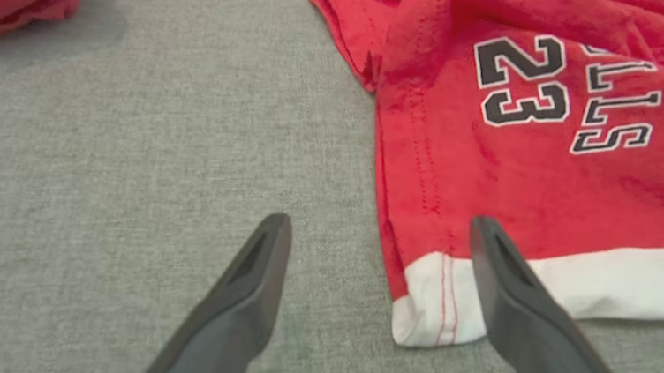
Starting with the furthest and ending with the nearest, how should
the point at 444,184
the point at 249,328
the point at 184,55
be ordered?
the point at 184,55, the point at 444,184, the point at 249,328

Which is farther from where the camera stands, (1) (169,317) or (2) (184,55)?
(2) (184,55)

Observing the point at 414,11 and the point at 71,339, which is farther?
the point at 414,11

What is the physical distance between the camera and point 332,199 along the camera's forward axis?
0.151 meters

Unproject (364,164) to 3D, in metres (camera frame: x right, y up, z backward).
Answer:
(0.012, 0.008, -0.161)

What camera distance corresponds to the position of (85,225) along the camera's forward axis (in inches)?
5.63

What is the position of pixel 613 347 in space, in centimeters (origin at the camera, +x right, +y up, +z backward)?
(8.7, -5.0, -12.3)

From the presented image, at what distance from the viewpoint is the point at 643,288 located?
12.9 cm

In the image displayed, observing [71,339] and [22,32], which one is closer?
[71,339]

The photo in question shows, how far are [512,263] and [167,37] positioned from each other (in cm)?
18.6

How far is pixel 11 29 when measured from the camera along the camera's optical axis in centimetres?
19.8

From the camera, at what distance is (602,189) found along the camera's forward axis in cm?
14.6

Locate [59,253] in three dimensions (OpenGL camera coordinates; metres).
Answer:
(-0.083, -0.021, -0.137)

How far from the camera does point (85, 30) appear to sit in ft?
0.691

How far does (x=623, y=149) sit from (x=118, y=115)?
0.618 feet

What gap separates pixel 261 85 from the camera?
0.616 feet

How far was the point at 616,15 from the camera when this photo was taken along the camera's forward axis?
155mm

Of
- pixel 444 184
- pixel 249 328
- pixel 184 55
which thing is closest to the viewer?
pixel 249 328

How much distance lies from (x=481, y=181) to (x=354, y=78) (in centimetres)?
7.6

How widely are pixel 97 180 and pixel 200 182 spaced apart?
0.114 ft

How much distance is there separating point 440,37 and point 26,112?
160mm

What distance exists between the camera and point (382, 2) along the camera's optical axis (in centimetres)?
22.9
